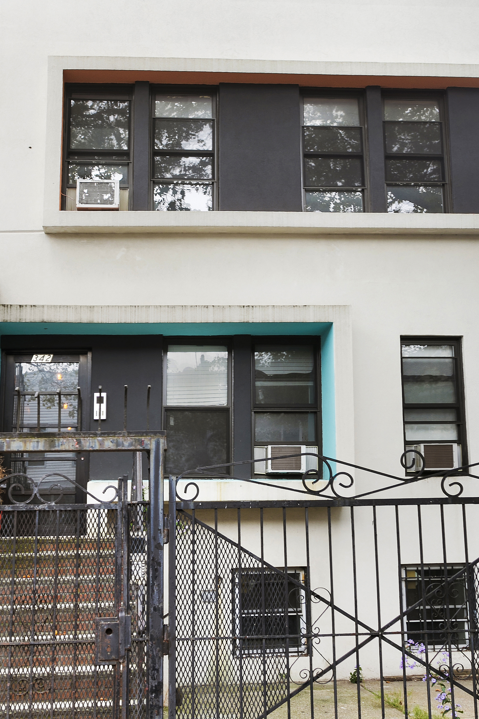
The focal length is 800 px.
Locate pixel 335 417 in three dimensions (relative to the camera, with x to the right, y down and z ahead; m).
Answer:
(1.15, 0.69, 9.78)

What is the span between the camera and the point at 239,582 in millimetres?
5005

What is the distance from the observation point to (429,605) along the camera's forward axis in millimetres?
9608

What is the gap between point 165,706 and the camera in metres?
7.95

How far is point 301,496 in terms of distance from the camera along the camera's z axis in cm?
973

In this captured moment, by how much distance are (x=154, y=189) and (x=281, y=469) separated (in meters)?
4.04

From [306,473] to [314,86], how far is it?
6.98m

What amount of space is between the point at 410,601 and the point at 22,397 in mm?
5540

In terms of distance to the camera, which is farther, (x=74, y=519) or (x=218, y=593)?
(x=74, y=519)

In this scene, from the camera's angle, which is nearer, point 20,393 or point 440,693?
point 440,693

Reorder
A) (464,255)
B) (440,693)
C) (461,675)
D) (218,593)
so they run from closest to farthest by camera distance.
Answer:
(218,593), (440,693), (461,675), (464,255)

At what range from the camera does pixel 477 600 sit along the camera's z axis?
9277mm

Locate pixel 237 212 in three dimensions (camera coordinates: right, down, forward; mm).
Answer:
(-23, -1848, 10060)

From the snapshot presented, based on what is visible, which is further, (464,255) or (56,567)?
(464,255)

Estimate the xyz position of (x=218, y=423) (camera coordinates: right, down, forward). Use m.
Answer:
(-0.28, 0.82, 10.51)

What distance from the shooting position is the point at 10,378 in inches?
407

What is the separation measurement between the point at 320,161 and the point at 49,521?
5.89 meters

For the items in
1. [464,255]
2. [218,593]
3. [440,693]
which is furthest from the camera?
[464,255]

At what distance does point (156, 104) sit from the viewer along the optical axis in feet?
35.3

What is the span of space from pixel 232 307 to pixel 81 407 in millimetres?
2312

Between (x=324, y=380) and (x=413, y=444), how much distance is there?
139 centimetres

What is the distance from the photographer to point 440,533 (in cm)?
1015

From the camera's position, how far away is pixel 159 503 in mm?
4995
